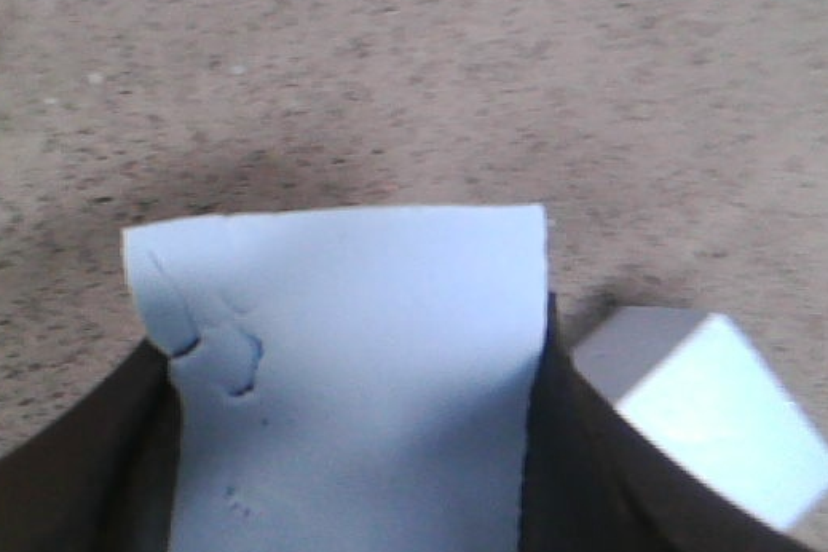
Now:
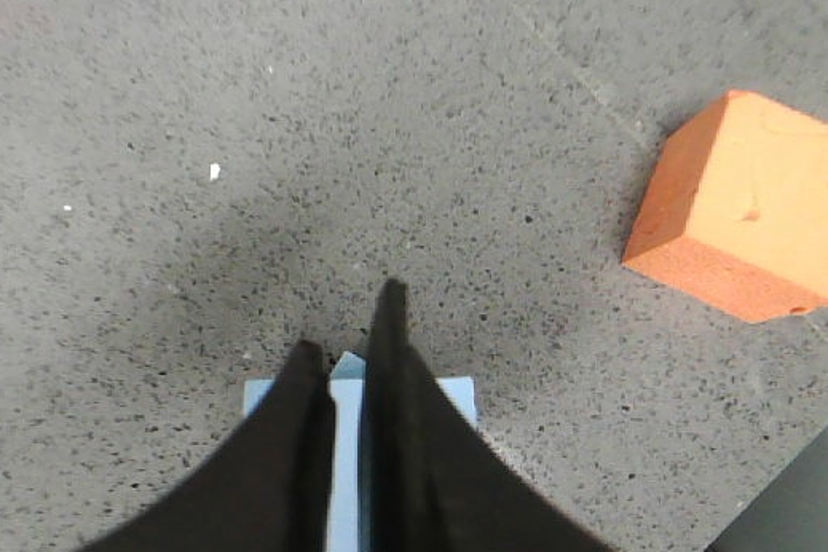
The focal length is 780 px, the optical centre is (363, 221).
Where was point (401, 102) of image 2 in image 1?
[763, 32]
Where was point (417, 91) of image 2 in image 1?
[783, 25]
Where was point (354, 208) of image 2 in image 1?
[681, 138]
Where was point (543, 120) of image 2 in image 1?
out of view
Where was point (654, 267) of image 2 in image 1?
out of view
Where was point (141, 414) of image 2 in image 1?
hidden
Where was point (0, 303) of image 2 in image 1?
[269, 123]
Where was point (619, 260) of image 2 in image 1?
out of view
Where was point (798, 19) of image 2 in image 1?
out of view
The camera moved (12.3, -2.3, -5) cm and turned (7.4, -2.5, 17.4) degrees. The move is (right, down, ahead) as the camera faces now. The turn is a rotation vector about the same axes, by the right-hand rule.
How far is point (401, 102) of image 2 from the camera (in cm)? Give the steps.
Match in image 1: (763, 32)
Lens distortion: small
Corrected for the turn = (763, 32) rotated by (-7.4, 2.5, -17.4) degrees = (733, 18)
Parallax in x = 733 − 401 = 332 px
Pixels from centre = 733 − 363 = 370 px
Depth = (focal length × move right − pixels from centre × move ahead) / parallax = (780 × 12.3 − 370 × (-5)) / 332 = (9594 − (-1850)) / 332 = 11444 / 332 = 34.5 cm
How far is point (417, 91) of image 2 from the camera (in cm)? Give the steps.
Match in image 1: (783, 25)
Lens distortion: small
Corrected for the turn = (783, 25) rotated by (-7.4, 2.5, -17.4) degrees = (750, 5)
Parallax in x = 750 − 417 = 333 px
Pixels from centre = 750 − 363 = 387 px
Depth = (focal length × move right − pixels from centre × move ahead) / parallax = (780 × 12.3 − 387 × (-5)) / 333 = (9594 − (-1935)) / 333 = 11529 / 333 = 34.6 cm
